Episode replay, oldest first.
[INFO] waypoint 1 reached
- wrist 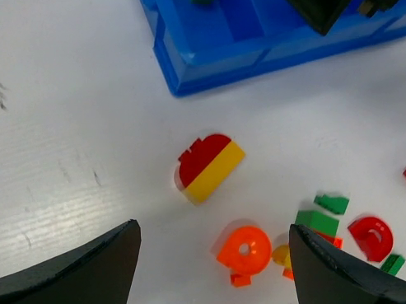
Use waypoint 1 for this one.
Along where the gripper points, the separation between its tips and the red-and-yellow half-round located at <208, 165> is 12.2 cm.
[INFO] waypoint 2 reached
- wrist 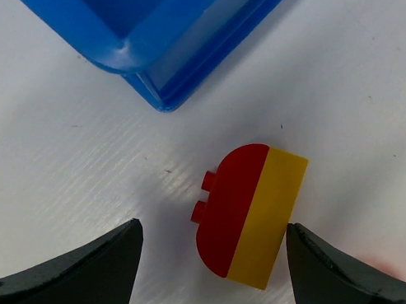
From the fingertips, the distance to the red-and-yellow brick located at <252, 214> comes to 1.9 cm.
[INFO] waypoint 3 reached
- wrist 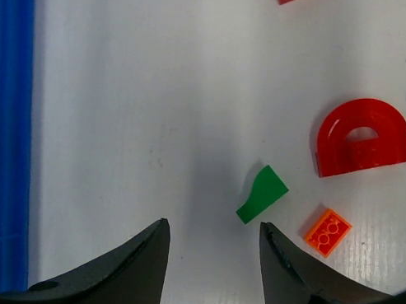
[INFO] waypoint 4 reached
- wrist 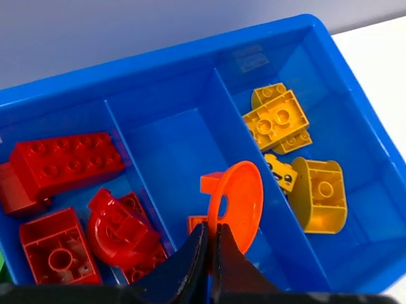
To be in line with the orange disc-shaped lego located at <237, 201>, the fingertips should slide 1.2 cm to the right.
